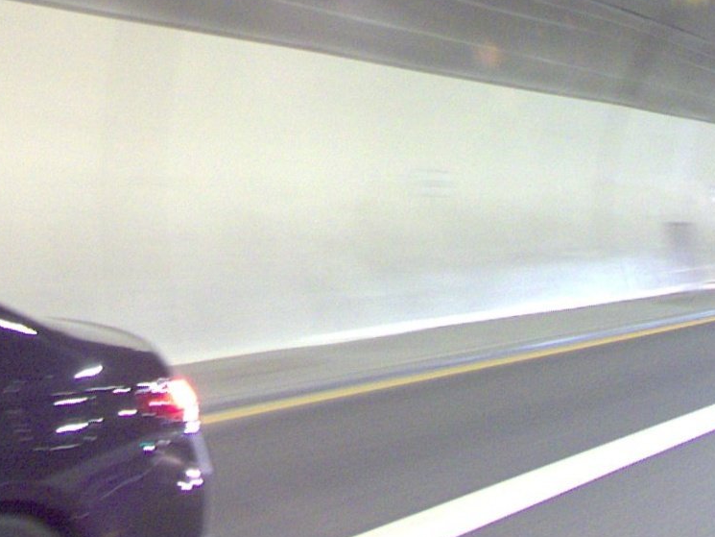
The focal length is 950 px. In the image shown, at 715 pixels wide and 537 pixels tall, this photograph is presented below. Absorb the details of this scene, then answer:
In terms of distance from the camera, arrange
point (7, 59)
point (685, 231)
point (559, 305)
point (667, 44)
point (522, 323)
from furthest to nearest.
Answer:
point (685, 231) → point (667, 44) → point (559, 305) → point (522, 323) → point (7, 59)

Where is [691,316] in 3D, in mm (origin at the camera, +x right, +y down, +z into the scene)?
(4357, 588, 14409)

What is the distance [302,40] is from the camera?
32.1 feet

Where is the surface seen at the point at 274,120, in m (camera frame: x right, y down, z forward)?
(-0.85, -1.46, 9.81)

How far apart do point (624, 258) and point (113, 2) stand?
36.1 ft

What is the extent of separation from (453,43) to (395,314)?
3226mm

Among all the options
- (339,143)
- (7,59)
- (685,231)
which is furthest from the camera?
(685,231)

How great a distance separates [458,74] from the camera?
1222 centimetres

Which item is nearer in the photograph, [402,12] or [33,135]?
[33,135]

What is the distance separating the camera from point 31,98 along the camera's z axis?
735cm

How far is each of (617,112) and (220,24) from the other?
8.89 m

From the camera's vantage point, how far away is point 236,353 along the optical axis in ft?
29.9

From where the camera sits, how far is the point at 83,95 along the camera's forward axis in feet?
25.6

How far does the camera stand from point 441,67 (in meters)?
11.9

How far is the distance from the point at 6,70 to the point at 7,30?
0.31 m

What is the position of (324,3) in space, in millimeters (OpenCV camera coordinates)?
(-331, -2599, 9777)

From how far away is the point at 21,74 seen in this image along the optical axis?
7235mm

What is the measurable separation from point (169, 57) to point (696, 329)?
7682mm

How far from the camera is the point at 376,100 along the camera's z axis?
1107cm

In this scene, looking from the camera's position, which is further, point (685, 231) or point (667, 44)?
point (685, 231)

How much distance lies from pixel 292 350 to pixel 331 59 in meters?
3.02

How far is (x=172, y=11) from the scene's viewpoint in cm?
824

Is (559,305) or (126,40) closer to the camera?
(126,40)
